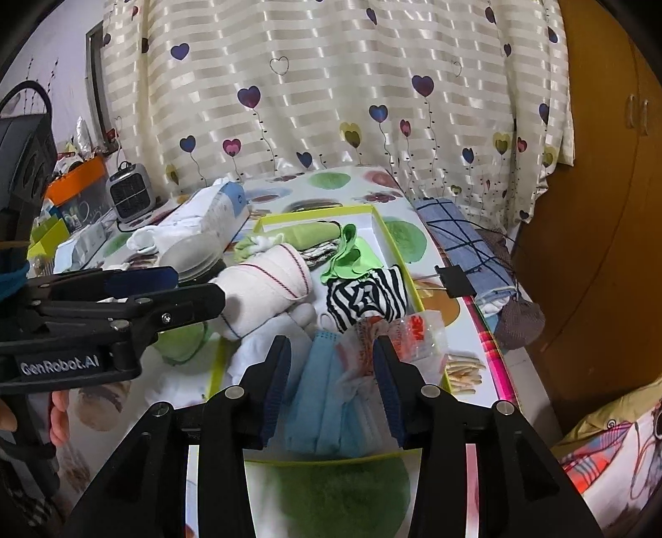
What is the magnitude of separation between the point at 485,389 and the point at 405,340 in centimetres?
8.3

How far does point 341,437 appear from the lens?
120mm

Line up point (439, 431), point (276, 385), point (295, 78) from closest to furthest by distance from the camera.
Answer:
1. point (439, 431)
2. point (276, 385)
3. point (295, 78)

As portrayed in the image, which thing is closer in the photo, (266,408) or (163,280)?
(266,408)

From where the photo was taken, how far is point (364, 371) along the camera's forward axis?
14.1 cm

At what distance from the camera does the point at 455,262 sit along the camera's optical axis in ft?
1.813

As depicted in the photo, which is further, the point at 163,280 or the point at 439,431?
the point at 163,280

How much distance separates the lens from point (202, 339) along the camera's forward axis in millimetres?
213

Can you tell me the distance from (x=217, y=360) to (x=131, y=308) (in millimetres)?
96

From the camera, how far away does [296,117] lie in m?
0.558

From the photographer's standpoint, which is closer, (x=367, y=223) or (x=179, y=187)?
(x=367, y=223)

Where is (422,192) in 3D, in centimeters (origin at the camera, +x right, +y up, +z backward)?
(27.4, 23.1, -71.8)

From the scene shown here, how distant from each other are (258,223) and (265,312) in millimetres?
181

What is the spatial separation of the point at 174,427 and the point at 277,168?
0.699 m

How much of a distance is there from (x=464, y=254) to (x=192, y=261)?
0.568 m

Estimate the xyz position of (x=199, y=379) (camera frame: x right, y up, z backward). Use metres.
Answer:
(-0.111, -0.092, -0.182)

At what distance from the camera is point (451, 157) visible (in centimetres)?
64.3

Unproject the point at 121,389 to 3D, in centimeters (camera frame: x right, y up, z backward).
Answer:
(-20.3, -11.4, -16.7)

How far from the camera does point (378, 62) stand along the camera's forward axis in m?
0.456

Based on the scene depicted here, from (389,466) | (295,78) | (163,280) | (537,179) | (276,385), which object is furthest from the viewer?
(537,179)

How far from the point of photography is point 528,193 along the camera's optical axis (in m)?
0.614

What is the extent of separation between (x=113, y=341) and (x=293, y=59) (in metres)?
0.656

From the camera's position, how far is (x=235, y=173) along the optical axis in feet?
2.020
